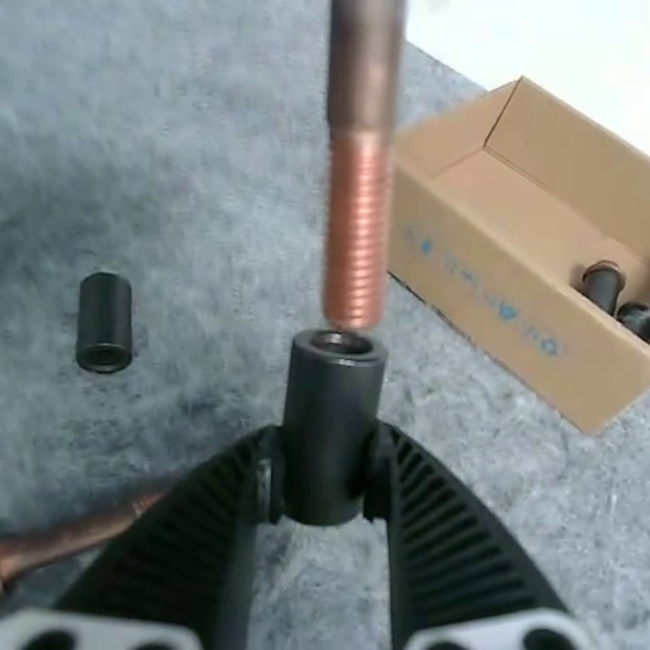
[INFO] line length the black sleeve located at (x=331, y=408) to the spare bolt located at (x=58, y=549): 101 mm
